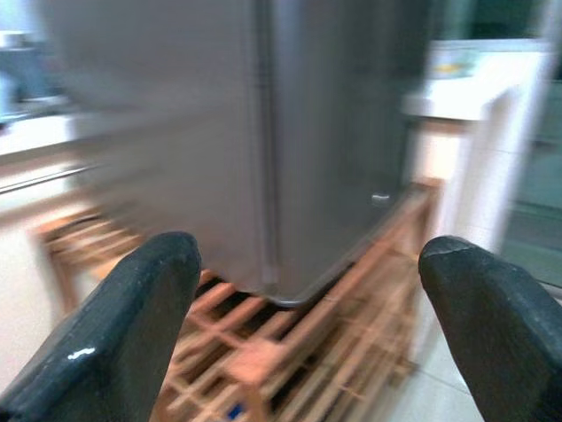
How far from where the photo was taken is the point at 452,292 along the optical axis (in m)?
0.085

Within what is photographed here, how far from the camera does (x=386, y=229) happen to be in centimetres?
55.0

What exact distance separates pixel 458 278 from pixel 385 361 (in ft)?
2.624

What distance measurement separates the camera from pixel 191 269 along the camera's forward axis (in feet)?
0.300

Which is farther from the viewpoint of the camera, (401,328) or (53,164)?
(401,328)

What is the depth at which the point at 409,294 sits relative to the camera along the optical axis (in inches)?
32.21

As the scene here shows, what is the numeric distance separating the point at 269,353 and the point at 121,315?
0.965 ft

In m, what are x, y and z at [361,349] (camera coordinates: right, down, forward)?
(0.130, 0.225, 0.577)

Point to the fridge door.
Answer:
(325, 140)

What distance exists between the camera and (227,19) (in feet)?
0.826

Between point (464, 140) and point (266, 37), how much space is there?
1.785 feet

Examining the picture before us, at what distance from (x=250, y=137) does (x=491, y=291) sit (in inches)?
9.49

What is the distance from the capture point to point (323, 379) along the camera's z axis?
0.524 m

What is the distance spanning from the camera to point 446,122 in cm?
66.9

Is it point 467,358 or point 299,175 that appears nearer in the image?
point 467,358

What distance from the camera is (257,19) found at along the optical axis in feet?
0.815

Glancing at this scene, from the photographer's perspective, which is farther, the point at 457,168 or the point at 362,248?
the point at 457,168

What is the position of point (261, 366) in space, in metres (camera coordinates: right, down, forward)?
(-0.017, 0.139, 0.319)
